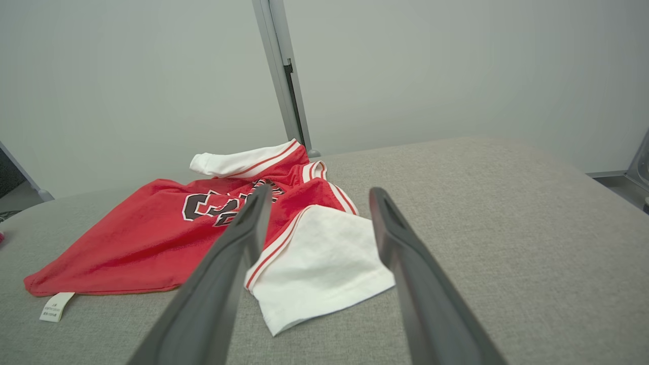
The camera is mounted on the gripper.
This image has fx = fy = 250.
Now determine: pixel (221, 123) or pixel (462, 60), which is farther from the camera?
pixel (221, 123)
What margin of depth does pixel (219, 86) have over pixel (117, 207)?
roughly 322 millimetres
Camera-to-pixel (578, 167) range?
roughly 712 millimetres
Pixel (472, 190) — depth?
roughly 300 millimetres
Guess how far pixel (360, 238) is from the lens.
roughly 220 millimetres
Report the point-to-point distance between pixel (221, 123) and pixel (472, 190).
roughly 647 millimetres
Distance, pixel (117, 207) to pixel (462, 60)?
roughly 745 millimetres
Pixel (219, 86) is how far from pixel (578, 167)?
roughly 1062 millimetres
